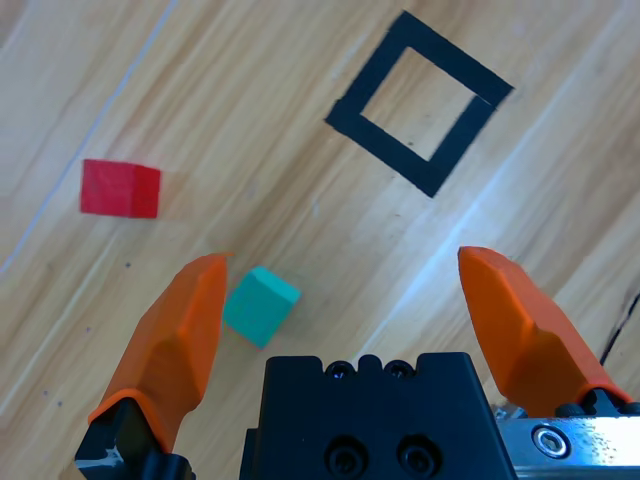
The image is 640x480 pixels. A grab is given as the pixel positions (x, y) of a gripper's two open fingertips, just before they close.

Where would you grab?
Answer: [[130, 140], [130, 239]]

